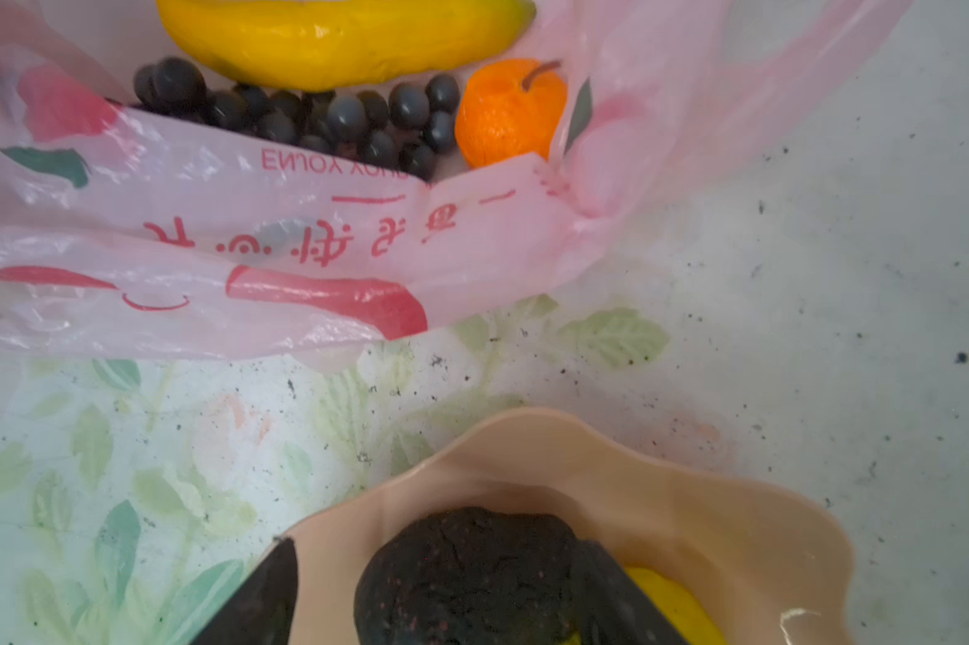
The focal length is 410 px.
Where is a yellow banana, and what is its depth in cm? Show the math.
Location: (302, 45)
Edge pixels: (159, 13), (505, 49)
Size in the image = √((505 - 159)² + (49 - 13)²) = 348 px
Real size ≈ 16.1 cm
Distance from the camera = focal length · real size / size in the image = 410 · 16.1 / 348 = 19.0 cm
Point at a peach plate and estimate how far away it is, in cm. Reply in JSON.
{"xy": [761, 555], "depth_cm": 14.2}
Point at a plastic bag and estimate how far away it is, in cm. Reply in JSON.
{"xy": [80, 224], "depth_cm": 13.8}
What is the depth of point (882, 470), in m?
0.194
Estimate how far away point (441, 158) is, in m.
0.216
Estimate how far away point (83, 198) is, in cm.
13.8
